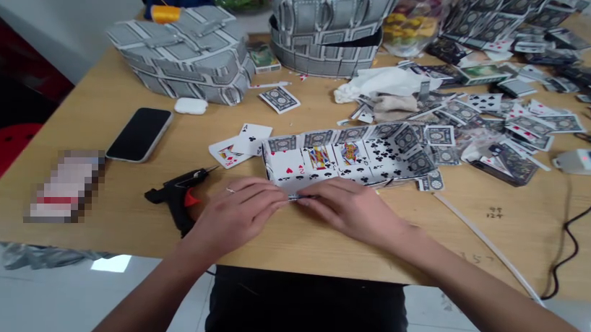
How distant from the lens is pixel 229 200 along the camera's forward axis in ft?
0.88

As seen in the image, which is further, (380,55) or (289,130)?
(380,55)

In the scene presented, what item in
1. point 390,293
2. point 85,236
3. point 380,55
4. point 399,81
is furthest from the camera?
point 380,55

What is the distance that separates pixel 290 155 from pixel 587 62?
29.20 inches

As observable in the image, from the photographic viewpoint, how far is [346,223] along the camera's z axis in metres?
0.27

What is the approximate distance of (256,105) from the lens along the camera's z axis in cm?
47.6

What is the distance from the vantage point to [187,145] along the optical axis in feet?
1.40

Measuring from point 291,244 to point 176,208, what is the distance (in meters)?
0.19

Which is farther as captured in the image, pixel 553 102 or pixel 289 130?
pixel 553 102

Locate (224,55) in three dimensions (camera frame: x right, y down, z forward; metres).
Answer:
(-0.119, -0.246, 0.395)

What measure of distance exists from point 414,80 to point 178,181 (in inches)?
19.88

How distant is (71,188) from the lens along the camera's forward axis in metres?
0.39

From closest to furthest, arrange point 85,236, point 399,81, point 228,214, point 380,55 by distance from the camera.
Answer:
point 228,214
point 85,236
point 399,81
point 380,55

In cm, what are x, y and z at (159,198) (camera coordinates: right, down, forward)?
(-21.4, 6.8, 35.1)

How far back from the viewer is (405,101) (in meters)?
0.42

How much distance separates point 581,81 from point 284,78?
65.0 centimetres

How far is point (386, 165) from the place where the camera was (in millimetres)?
406

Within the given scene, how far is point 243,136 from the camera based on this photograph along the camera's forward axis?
432mm

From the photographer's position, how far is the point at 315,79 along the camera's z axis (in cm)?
51.7

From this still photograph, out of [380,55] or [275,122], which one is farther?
[380,55]

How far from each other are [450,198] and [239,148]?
38.6 cm

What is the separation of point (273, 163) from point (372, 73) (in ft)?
1.07

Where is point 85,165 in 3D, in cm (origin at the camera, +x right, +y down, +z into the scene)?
(-37.4, -0.1, 40.1)
